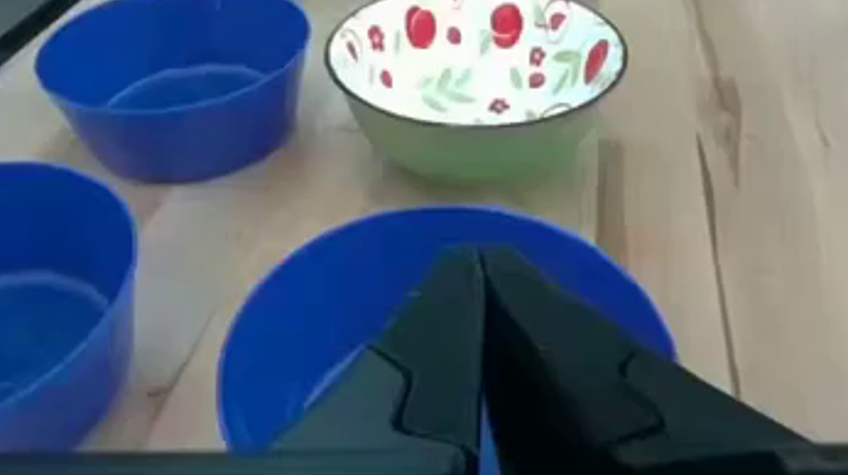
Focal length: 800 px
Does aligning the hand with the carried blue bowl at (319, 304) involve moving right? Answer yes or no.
no
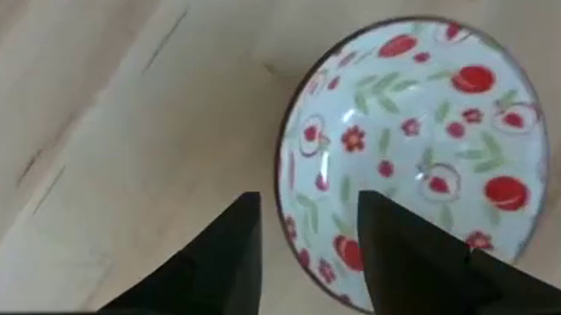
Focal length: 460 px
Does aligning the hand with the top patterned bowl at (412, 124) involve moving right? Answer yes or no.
yes
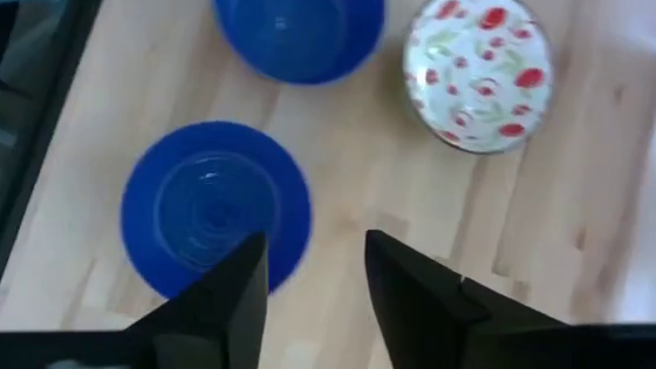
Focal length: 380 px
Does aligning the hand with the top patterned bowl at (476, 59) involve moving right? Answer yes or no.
yes
